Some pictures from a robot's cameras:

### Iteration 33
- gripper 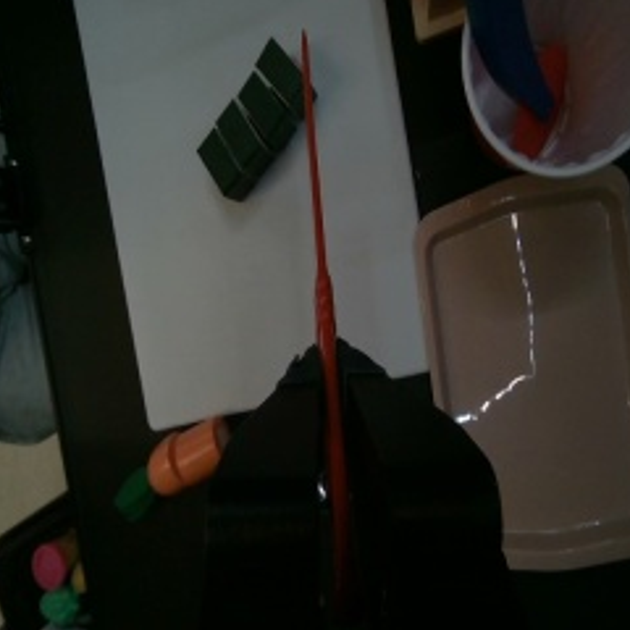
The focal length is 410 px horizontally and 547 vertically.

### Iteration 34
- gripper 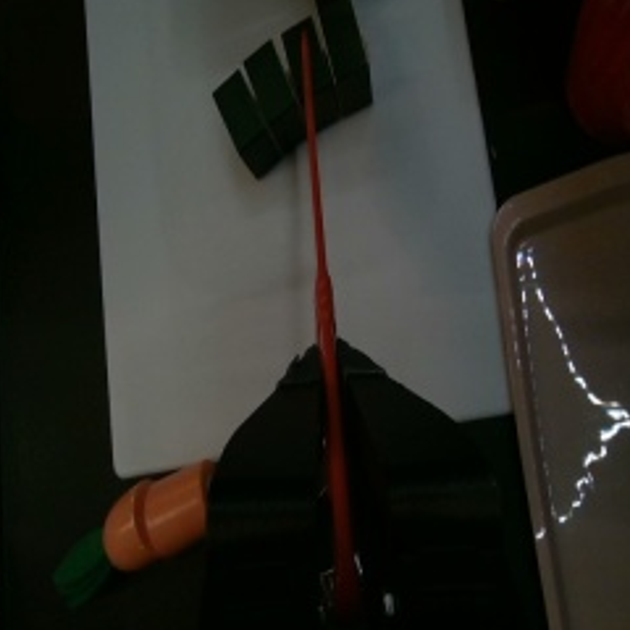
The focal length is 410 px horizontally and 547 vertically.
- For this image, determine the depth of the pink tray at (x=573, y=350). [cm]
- ~23.2 cm
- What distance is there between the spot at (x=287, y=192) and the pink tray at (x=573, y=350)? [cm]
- ~18.8 cm
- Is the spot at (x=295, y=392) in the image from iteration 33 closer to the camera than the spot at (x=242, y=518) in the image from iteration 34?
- No
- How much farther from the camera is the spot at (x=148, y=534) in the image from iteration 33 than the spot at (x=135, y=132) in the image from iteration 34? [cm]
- 9.3 cm
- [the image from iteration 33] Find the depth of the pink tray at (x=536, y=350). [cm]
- ~31.3 cm
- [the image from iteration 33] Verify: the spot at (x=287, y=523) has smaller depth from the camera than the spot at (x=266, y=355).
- Yes
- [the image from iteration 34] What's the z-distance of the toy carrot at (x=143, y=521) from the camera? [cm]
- ~24.6 cm
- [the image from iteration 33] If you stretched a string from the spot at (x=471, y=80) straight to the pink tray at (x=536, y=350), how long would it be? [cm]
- ~17.0 cm
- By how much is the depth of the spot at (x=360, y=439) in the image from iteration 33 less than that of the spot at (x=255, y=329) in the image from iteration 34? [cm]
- 18.3 cm
